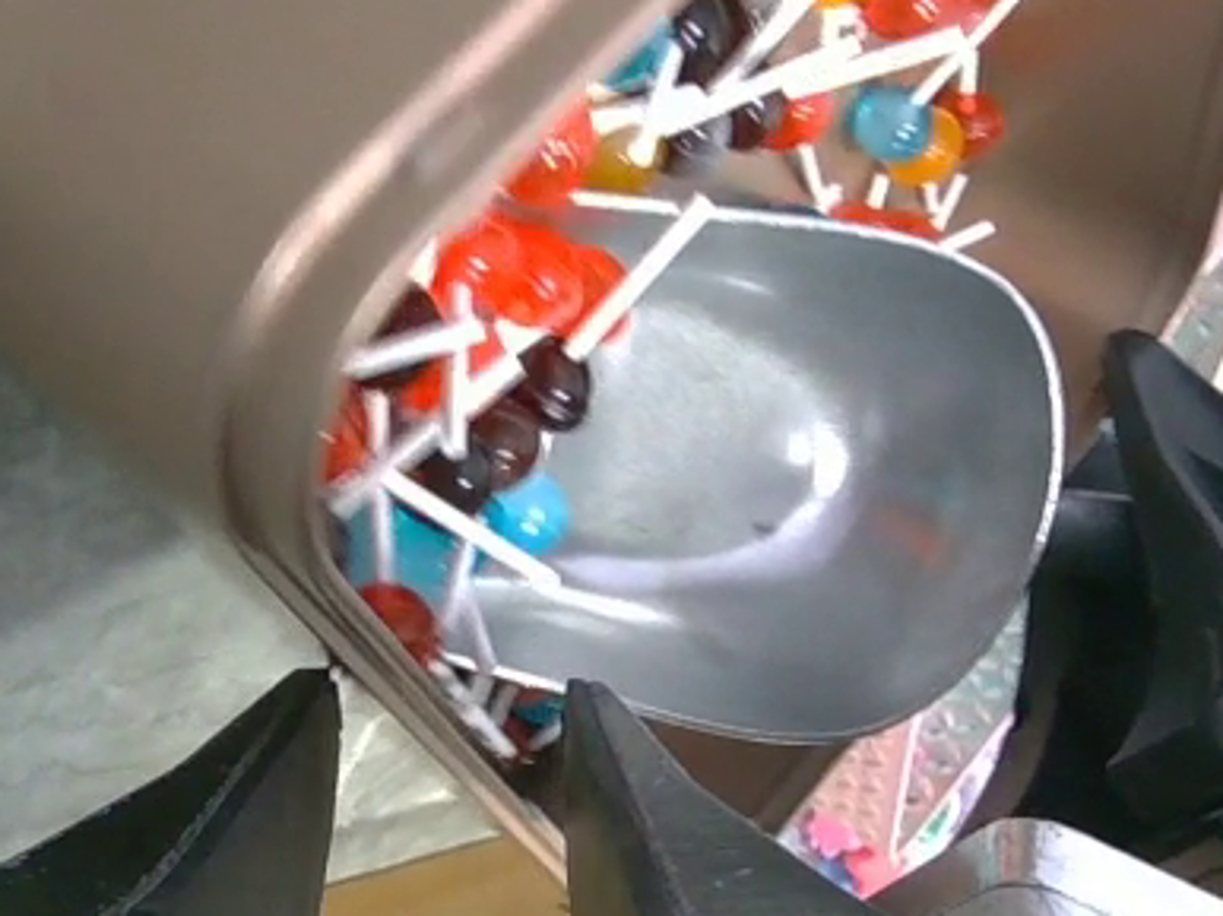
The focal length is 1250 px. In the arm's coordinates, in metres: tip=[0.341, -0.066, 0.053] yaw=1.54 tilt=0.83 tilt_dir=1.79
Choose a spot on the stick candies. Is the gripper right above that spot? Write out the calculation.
Stick candies: pixel (537, 328)
Where the gripper would land: (226, 538)
Gap right in the picture ≈ 0.042 m
Gap up in the picture ≈ 0.024 m
Picture right, in the arm's axes = (cos(yaw), sin(yaw)) = (cos(1.54), sin(1.54)) = (0.031, 1.000)
Picture up, in the arm's axes = (-sin(yaw), cos(yaw)) = (-1.000, 0.031)
Move = gap right × picture right + gap up × picture up = 0.042 × (0.031, 1.000) + 0.024 × (-1.000, 0.031) = (-0.023, 0.043) m
Goal = tip + move = (0.341, -0.066) + (-0.023, 0.043) = (0.318, -0.023) m
Length of the move = √((-0.023)² + 0.043²) = 0.049 m
Lined up (within 0.02 m)? 0.049 ≥ 0.02, so no
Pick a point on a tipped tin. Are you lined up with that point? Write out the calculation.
Tipped tin: pixel (128, 141)
Where the gripper would land: (226, 538)
Gap right in the picture ≈ -0.020 m
Gap up in the picture ≈ 0.070 m
Picture right, in the arm's axes = (cos(yaw), sin(yaw)) = (cos(1.54), sin(1.54)) = (0.031, 1.000)
Picture up, in the arm's axes = (-sin(yaw), cos(yaw)) = (-1.000, 0.031)
Move = gap right × picture right + gap up × picture up = -0.020 × (0.031, 1.000) + 0.070 × (-1.000, 0.031) = (-0.071, -0.018) m
Goal = tip + move = (0.341, -0.066) + (-0.071, -0.018) = (0.270, -0.084) m
Length of the move = √((-0.071)² + (-0.018)²) = 0.073 m
Lined up (within 0.02 m)? 0.073 ≥ 0.02, so no
